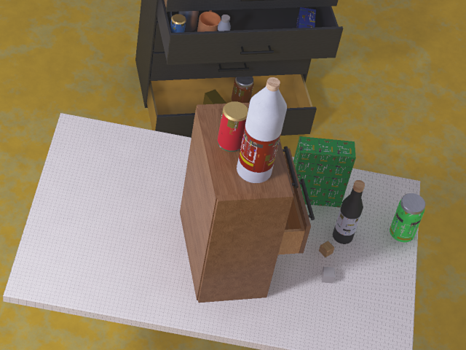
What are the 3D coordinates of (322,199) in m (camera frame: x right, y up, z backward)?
(0.260, -0.070, -3.599)

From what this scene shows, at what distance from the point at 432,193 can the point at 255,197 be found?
6.480 ft

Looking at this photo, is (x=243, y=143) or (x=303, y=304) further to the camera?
(x=303, y=304)

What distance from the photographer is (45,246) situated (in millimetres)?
3400

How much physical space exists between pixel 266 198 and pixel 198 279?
0.384m

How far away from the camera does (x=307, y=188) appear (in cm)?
356.3

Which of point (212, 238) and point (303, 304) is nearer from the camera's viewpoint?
point (212, 238)

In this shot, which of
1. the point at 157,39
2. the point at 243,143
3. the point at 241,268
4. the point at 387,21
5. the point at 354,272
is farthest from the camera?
the point at 387,21

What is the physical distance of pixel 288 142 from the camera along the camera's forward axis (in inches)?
195.03

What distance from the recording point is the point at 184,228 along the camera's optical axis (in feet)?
11.395

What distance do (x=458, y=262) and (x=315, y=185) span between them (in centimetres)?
131.0

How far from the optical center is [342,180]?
3534 millimetres

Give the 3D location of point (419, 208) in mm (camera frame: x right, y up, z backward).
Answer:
(519, -94, -3474)

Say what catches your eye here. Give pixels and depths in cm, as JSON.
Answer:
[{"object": "can", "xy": [232, 126], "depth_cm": 305.0}, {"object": "bottle", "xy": [262, 133], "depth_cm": 293.5}]

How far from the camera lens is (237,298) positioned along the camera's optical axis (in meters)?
3.365

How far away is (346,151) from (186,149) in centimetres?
50.6

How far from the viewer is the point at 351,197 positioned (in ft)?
11.212

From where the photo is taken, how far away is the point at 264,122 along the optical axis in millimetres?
2906
